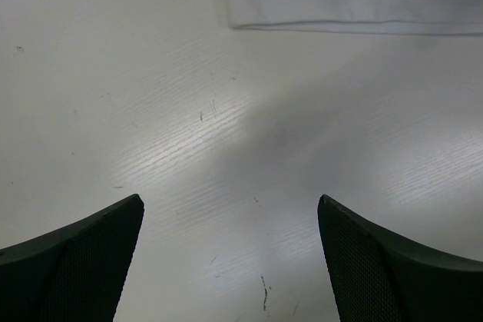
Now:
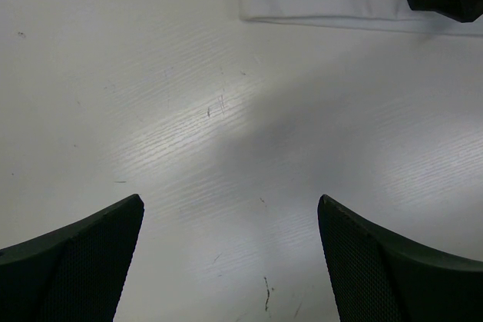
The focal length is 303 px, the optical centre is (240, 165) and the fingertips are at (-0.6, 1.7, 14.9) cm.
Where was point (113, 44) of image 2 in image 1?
[107, 55]
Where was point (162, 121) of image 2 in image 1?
[156, 127]
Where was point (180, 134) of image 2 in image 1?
[174, 139]
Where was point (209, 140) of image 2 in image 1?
[202, 143]
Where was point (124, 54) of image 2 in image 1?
[118, 64]
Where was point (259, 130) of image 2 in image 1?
[251, 131]
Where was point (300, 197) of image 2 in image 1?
[299, 199]
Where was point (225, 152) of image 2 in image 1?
[218, 154]
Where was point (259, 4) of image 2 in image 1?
[247, 11]
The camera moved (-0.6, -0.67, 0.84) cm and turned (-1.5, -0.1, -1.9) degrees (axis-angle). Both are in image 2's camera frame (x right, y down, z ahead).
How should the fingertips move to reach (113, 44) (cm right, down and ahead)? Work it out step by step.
Same point in image 1: (107, 55)
Lens distortion: small
With the camera's turn undone = (107, 55) rotated by (1.5, 0.1, 1.9) degrees = (110, 42)
Parallax in x = 110 - 113 = -3 px, too small to triangulate
Depth by eye ≈ 28.4 cm
Right of the camera ≈ -12.1 cm
Down from the camera ≈ -11.4 cm
From the fingertips = (right, down, depth) - fingertips = (-12.1, -11.4, 28.4) - (-0.6, 1.7, 14.9) = (-11.5, -13.1, 13.5) cm
Is that point where the fingertips would close? no
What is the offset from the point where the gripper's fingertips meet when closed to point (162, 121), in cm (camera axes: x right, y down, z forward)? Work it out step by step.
Same point in image 1: (156, 127)
Lens distortion: small
With the camera's turn undone = (156, 127) rotated by (1.5, 0.1, 1.9) degrees = (158, 116)
Parallax in y = 116 - 121 = -5 px, too small to triangulate
Depth by eye ≈ 29.5 cm
Right of the camera = (x - centre x) * depth / focal length = (162 - 240) * 29.5 / 303 = -7.6 cm
Down from the camera = (y - centre y) * depth / focal length = (121 - 165) * 29.5 / 303 = -4.3 cm
From the fingertips = (right, down, depth) - fingertips = (-7.6, -4.3, 29.5) - (-0.6, 1.7, 14.9) = (-7.0, -6.0, 14.6) cm
Is that point where the fingertips would close? no
